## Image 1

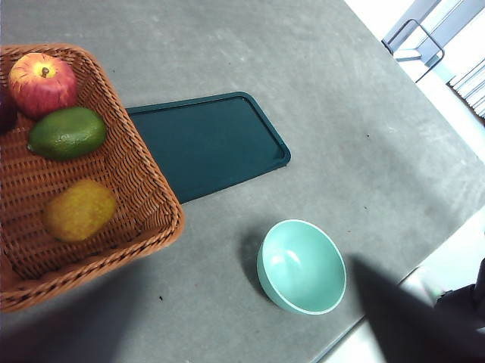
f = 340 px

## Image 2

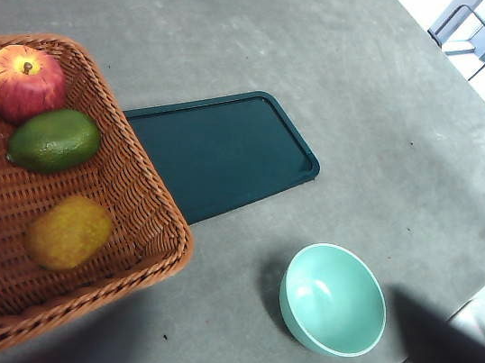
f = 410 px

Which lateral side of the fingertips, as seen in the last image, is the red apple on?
left

